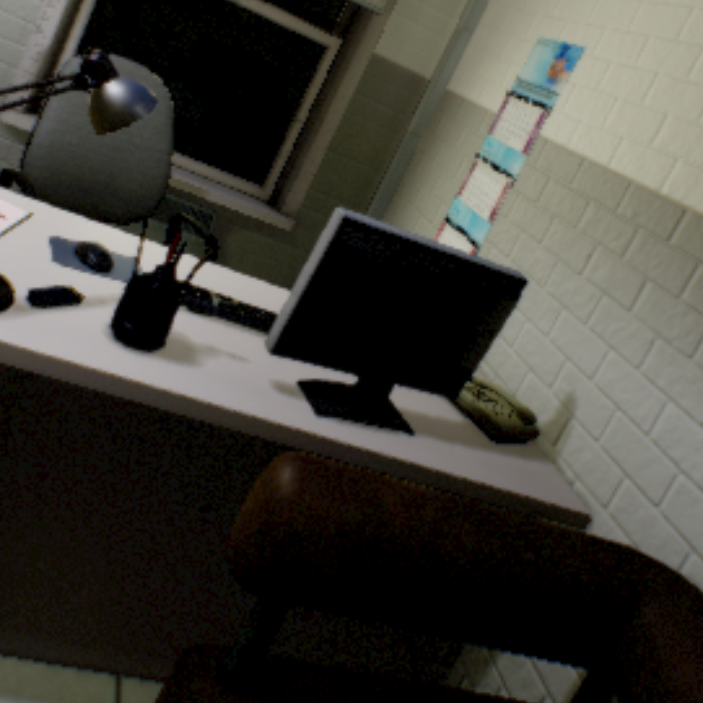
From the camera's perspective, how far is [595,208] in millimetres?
2313

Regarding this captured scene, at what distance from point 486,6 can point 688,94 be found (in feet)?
5.01

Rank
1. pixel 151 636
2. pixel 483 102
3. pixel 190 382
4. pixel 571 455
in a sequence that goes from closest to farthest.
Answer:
1. pixel 190 382
2. pixel 151 636
3. pixel 571 455
4. pixel 483 102

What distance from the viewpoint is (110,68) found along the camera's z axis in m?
1.62

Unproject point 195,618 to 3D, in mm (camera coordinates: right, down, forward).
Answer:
(-345, 568, 1999)

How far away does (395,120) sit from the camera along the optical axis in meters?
3.80

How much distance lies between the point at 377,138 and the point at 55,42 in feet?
4.89

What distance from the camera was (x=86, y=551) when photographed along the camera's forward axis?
1.85 m

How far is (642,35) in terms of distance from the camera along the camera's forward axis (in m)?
2.32

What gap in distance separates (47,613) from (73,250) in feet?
2.59

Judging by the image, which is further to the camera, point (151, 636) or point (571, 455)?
point (571, 455)

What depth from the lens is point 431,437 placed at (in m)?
1.99

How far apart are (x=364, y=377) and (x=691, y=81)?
3.85ft

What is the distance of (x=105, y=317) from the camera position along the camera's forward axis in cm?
175

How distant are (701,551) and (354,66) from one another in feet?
8.58

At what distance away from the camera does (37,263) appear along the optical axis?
6.02ft

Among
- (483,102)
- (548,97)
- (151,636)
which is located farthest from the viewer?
(483,102)

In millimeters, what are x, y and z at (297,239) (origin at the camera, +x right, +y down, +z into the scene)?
(-260, -562, 3968)

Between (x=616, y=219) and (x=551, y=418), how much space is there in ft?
1.85

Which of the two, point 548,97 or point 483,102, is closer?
point 548,97

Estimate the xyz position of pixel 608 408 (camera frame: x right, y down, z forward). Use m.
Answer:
(0.63, 0.12, 2.07)

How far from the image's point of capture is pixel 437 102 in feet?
11.4
